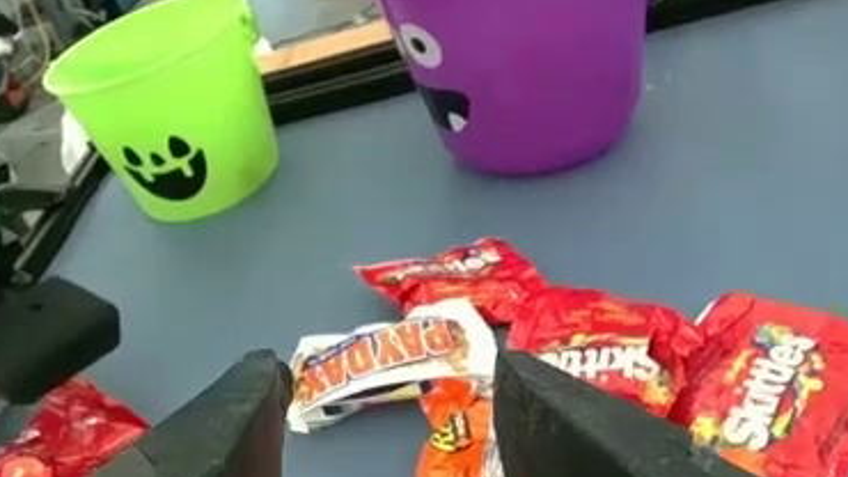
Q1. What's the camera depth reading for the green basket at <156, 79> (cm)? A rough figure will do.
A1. 44 centimetres.

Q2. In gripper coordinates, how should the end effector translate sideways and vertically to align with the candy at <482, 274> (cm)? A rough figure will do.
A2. Move the gripper 7 centimetres right and 7 centimetres down.

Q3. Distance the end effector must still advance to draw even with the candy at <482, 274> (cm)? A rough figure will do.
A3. 24 centimetres.

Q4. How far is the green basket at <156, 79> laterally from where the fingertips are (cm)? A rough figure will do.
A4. 11 centimetres left.

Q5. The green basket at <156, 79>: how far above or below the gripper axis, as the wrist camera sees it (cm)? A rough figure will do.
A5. 1 centimetre up.

